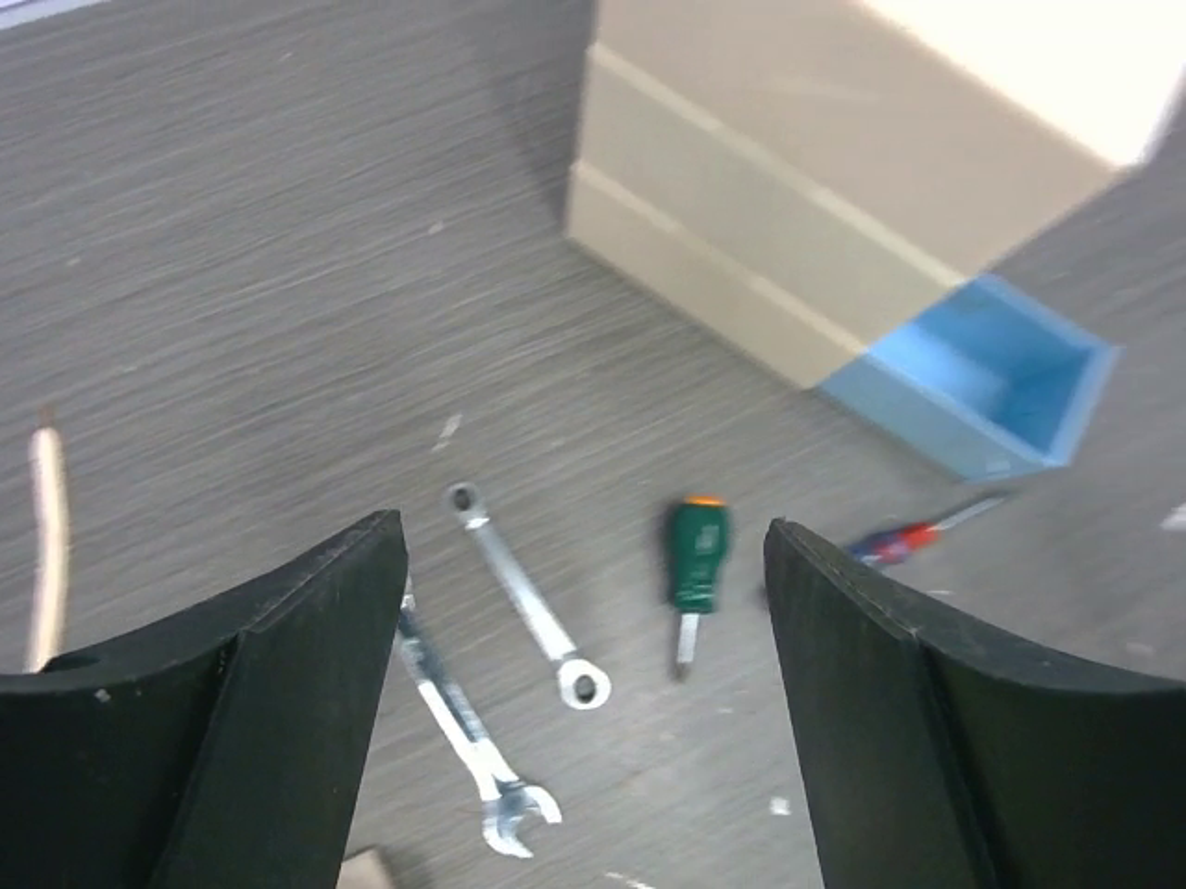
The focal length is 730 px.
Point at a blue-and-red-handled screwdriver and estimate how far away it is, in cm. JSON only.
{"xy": [886, 547], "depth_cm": 40.2}
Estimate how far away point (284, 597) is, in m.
0.10
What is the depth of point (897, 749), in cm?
8.5
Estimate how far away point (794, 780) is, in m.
0.39
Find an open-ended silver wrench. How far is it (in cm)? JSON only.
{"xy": [586, 686], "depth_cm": 38.6}
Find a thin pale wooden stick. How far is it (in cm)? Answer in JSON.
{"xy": [47, 462], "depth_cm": 37.9}
